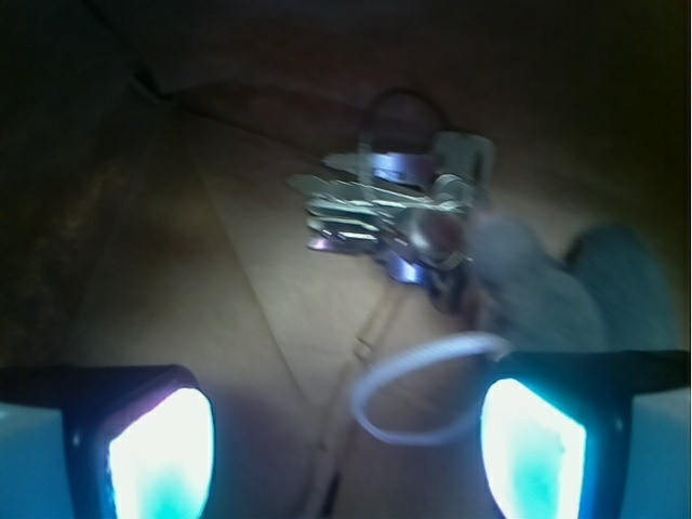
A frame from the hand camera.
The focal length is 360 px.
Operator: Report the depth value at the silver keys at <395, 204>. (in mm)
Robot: 111 millimetres
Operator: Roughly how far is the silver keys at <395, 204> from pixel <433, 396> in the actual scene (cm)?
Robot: 5.9 centimetres
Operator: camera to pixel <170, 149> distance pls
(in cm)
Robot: 11.4 centimetres
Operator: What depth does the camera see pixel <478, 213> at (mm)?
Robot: 111 millimetres
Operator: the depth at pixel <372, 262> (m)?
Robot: 0.110 metres
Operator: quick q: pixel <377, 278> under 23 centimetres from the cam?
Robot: Yes
